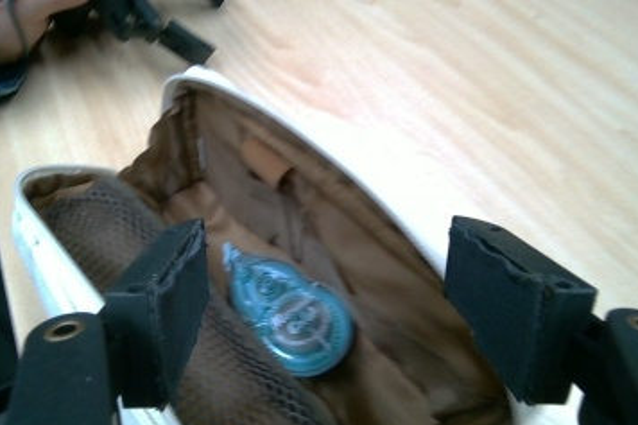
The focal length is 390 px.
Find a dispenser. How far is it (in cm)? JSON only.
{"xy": [291, 311], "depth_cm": 20.1}
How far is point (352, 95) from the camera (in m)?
0.30
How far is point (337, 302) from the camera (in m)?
0.20
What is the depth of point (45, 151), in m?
0.29
